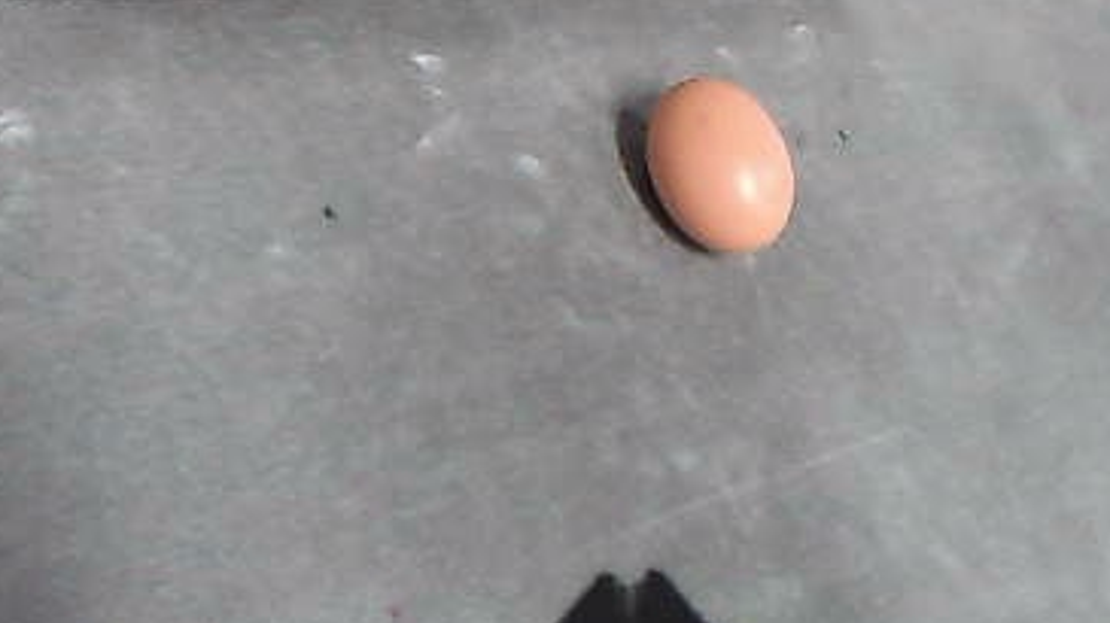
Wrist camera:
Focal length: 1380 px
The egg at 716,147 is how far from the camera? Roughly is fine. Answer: 43 cm
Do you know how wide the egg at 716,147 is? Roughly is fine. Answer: 4 cm
